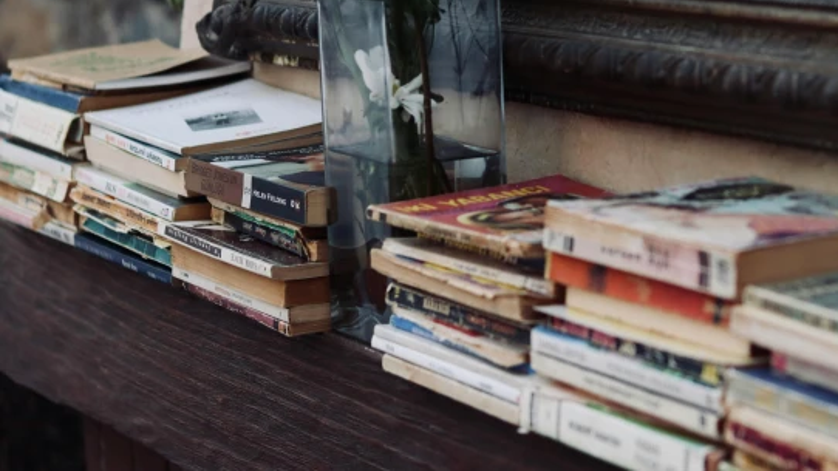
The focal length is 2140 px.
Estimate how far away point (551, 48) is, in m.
1.30
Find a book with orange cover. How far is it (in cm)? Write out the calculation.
Position in the image: (637, 289)
Edges: (548, 264), (732, 312)
Span in the image = √((732 − 548)² + (312 − 264)²) = 190 px
True span ≈ 9.5 cm
Depth = focal length × true span ÷ span in the image = 2140 × 9.5 ÷ 190 = 107.0 cm
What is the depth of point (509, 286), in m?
1.14
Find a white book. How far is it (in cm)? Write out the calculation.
Position in the image: (214, 119)
Edges: (93, 125), (319, 110)
Span in the image = √((319 − 93)² + (125 − 110)²) = 226 px
True span ≈ 15.6 cm
Depth = focal length × true span ÷ span in the image = 2140 × 15.6 ÷ 226 = 147.7 cm
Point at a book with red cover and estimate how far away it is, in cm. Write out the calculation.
Position in the image: (489, 215)
Edges: (371, 218), (609, 193)
Span in the image = √((609 − 371)² + (218 − 193)²) = 239 px
True span ≈ 13.3 cm
Depth = focal length × true span ÷ span in the image = 2140 × 13.3 ÷ 239 = 119.1 cm
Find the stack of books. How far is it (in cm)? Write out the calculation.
Position in the image: (469, 291)
Edges: (447, 393), (490, 189)
Span in the image = √((490 − 447)² + (393 − 189)²) = 208 px
True span ≈ 11.5 cm
Depth = focal length × true span ÷ span in the image = 2140 × 11.5 ÷ 208 = 118.3 cm
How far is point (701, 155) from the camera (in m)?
1.25
